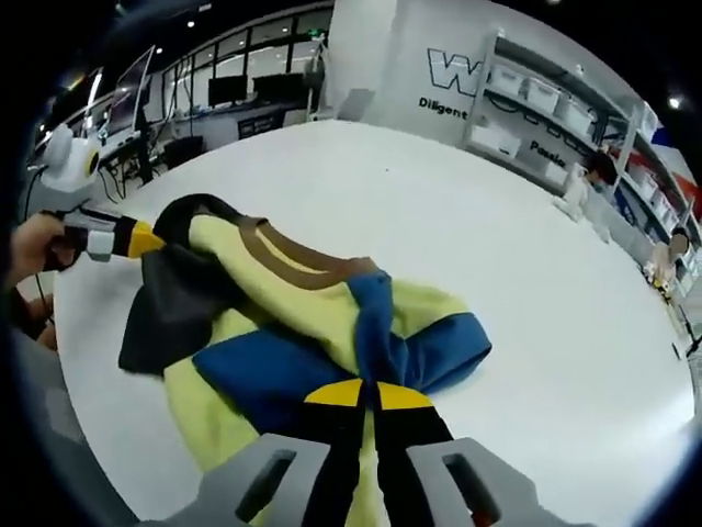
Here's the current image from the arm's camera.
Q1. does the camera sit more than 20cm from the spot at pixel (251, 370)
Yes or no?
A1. no

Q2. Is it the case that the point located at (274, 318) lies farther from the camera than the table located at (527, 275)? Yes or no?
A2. no

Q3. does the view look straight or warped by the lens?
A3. warped, like a fisheye with dark corners

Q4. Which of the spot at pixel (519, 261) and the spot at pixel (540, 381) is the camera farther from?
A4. Farther: the spot at pixel (519, 261)

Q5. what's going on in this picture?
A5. two grippers with yellow tips are at a crumpled yellow, blue and black long-sleeved top on a big white table, with shelves of white bins and a couple of people in the background.

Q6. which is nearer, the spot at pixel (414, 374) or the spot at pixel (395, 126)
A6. The spot at pixel (414, 374), by the look of it.

